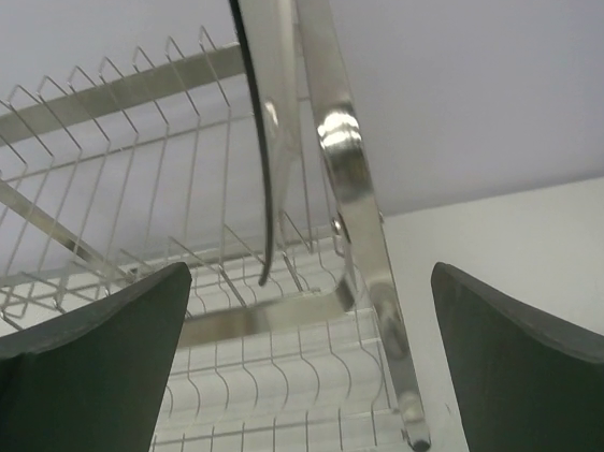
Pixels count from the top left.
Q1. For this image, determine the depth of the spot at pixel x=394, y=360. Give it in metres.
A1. About 0.321 m from the camera.

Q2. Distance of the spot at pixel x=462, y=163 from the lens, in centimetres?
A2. About 58.6 cm.

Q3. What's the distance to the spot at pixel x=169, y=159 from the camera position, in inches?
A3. Approximately 21.8 in.

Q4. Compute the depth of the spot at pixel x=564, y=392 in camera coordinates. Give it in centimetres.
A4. The camera is 7.1 cm from the spot at pixel x=564, y=392.

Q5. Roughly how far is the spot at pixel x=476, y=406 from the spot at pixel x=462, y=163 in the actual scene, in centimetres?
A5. Around 52.7 cm, point to point.

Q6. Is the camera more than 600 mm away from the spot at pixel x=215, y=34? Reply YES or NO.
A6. NO

